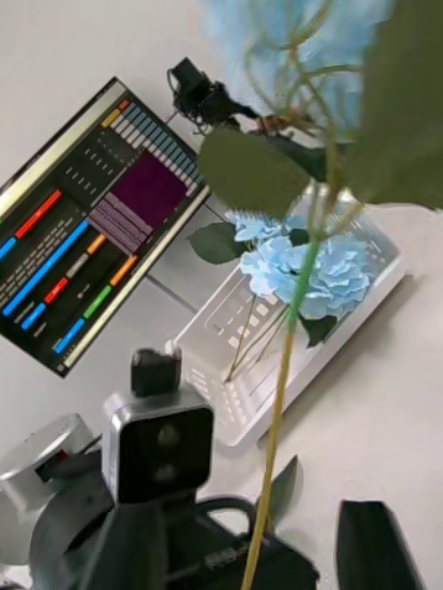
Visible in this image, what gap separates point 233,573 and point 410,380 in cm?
36.1

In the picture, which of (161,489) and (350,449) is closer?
(161,489)

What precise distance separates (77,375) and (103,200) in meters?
1.056

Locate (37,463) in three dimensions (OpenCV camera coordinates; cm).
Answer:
(-11.6, 10.6, 31.5)

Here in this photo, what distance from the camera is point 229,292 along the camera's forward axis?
837mm

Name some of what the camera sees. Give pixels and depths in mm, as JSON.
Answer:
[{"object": "monitor", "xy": [74, 225], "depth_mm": 1945}]

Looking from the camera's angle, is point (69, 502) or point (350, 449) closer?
point (69, 502)

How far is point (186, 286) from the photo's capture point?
8.105 feet

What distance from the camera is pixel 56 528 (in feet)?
0.865

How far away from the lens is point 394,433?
0.474 m

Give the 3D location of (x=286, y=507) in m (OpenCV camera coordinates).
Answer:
(0.071, 0.231, 0.533)

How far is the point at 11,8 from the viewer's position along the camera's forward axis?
6.386ft

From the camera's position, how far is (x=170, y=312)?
2.524m

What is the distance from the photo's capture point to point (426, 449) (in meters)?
0.432

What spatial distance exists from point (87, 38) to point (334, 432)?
200.3cm

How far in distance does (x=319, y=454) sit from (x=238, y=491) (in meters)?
0.141

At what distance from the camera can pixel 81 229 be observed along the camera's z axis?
6.421ft

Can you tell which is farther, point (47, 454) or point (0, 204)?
point (0, 204)
